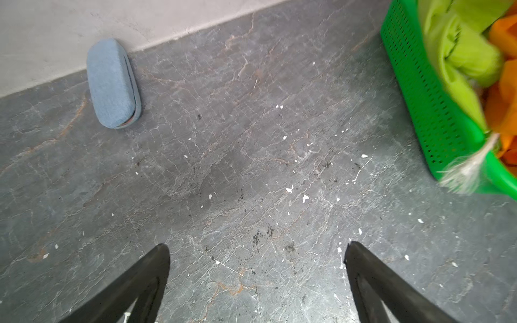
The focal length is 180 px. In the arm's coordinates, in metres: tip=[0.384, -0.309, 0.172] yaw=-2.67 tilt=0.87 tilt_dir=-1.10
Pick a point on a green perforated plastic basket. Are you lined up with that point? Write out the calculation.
Green perforated plastic basket: at (451, 137)
Going straight down, the gripper lands at: (257, 244)
Error right in the image ≈ 0.236 m
Error up in the image ≈ 0.111 m
Image right, in the arm's axes = (cos(yaw), sin(yaw)) = (cos(-2.67), sin(-2.67)) = (-0.891, -0.454)
Image up, in the arm's axes = (-sin(yaw), cos(yaw)) = (0.454, -0.891)
Move = error right × image right + error up × image up = 0.236 × (-0.891, -0.454) + 0.111 × (0.454, -0.891) = (-0.160, -0.206) m
Target = tip + move = (0.384, -0.309) + (-0.160, -0.206) = (0.224, -0.515) m
Distance to move = √((-0.160)² + (-0.206)²) = 0.261 m
Lined up (within 0.02 m)? 0.261 ≥ 0.02, so no
